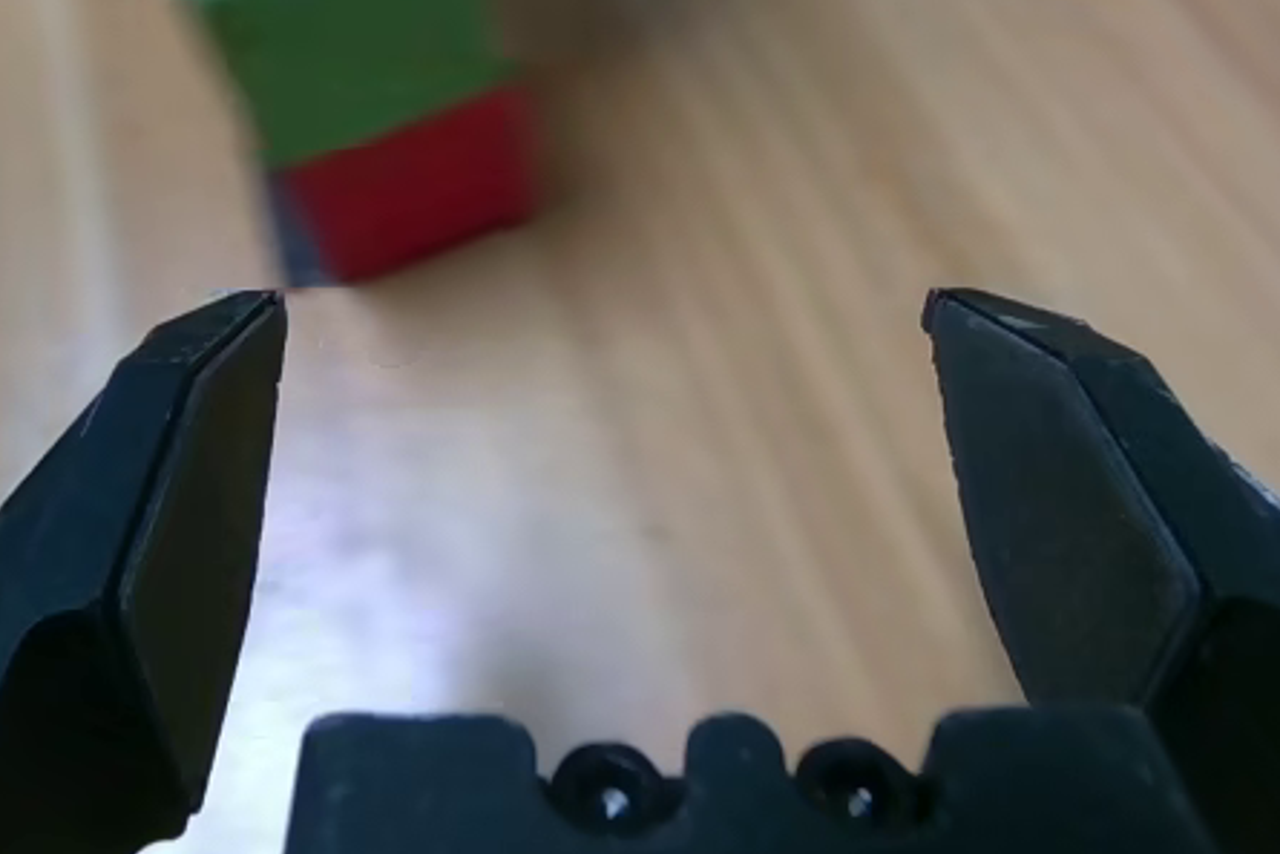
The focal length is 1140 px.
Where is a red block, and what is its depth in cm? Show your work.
Location: (398, 199)
Edges: (309, 230), (530, 148)
Apparent size = √((530 - 309)² + (230 - 148)²) = 236 px
True size ≈ 4.0 cm
Distance from the camera = focal length × true size / apparent size = 1140 × 4.0 / 236 = 19.3 cm
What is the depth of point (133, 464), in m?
0.088
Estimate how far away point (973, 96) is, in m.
0.216
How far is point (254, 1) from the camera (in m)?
0.147
